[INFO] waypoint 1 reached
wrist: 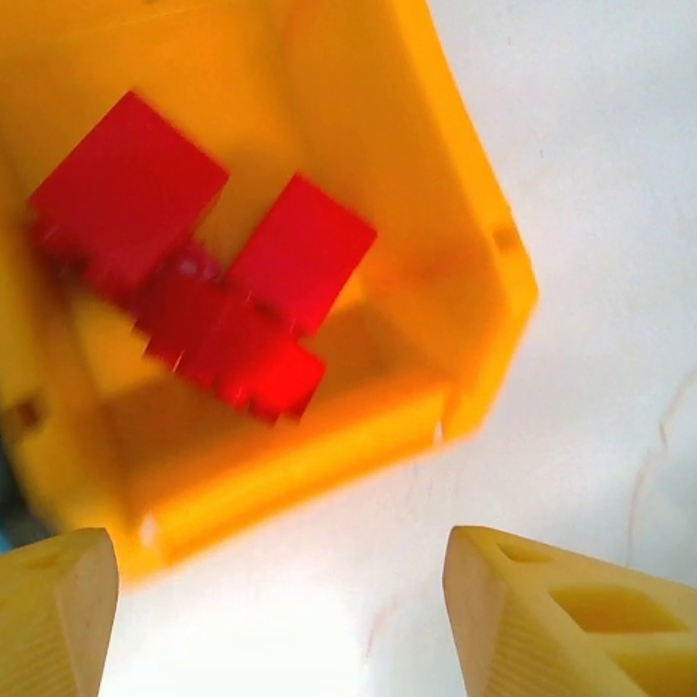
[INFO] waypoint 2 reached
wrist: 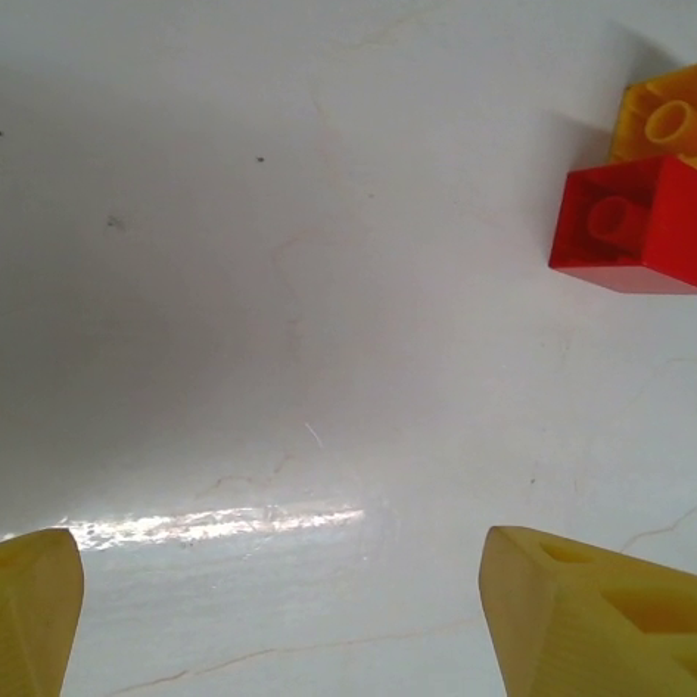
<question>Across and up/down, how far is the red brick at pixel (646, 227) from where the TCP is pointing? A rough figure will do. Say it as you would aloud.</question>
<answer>right: one hundred three millimetres / up: thirty-one millimetres</answer>
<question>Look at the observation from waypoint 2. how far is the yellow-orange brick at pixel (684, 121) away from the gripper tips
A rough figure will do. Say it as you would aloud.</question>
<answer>one hundred eighty-one millimetres</answer>
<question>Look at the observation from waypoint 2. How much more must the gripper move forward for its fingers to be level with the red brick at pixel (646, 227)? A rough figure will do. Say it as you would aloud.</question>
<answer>ninety-one millimetres</answer>
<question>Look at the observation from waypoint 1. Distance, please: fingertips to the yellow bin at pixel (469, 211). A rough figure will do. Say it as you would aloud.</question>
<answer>ninety-one millimetres</answer>
